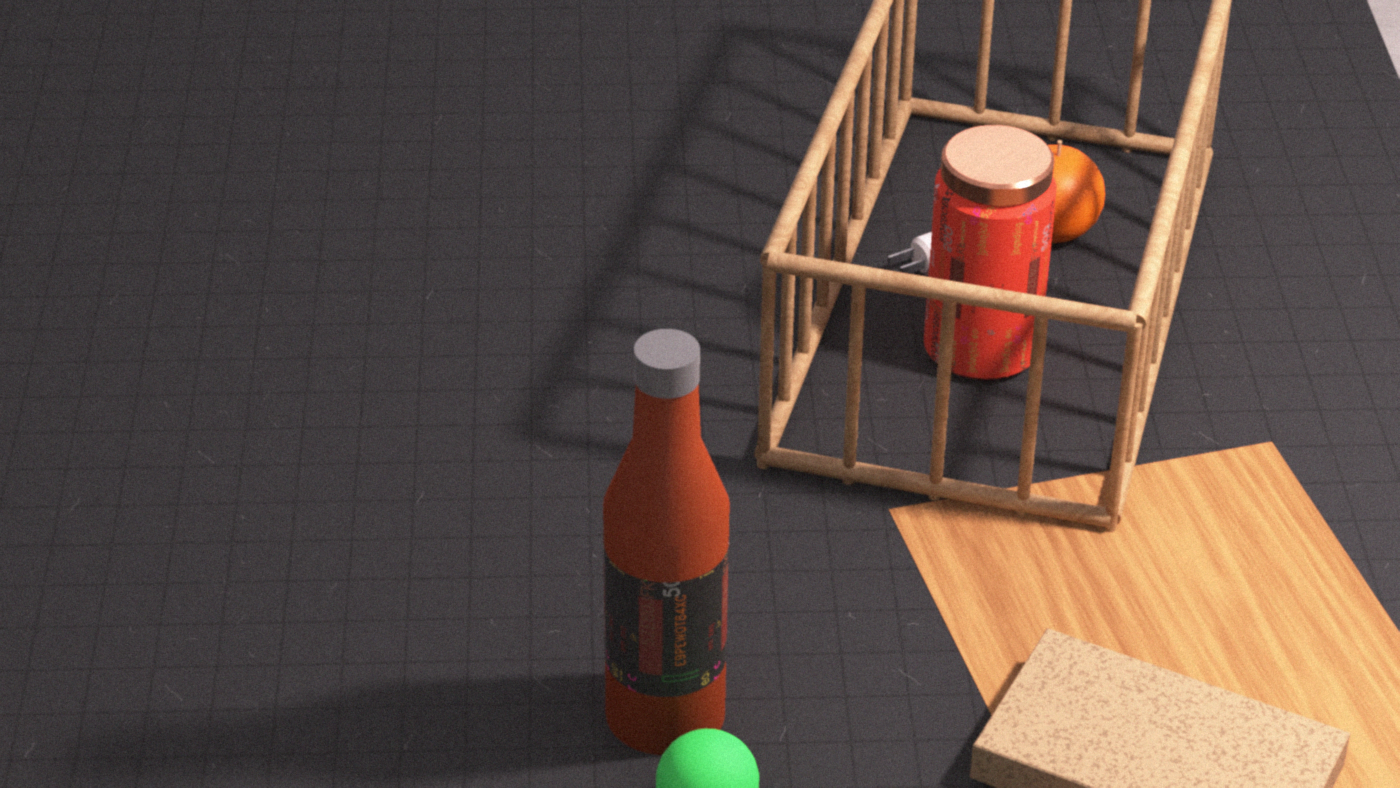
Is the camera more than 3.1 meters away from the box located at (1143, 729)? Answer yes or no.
no
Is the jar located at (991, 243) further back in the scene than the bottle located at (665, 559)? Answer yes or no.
yes
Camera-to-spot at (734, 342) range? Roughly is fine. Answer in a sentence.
Its depth is about 1.8 meters.
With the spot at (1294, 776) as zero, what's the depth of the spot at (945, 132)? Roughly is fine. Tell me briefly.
By about 0.5 meters.
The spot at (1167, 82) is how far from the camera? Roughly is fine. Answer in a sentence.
I'd say 2.0 meters.
